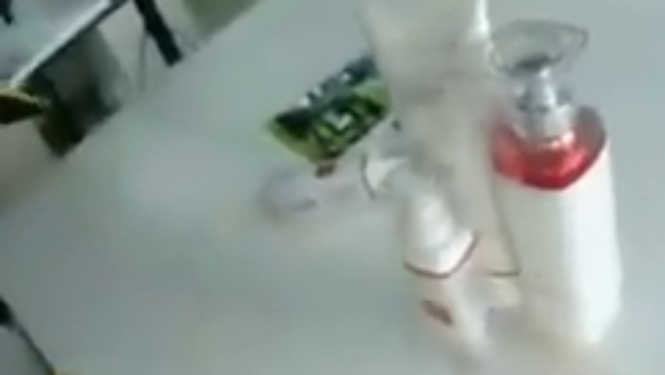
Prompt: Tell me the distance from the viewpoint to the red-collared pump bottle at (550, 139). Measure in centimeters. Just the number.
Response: 20.7

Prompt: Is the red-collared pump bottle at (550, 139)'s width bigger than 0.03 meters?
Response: Yep.

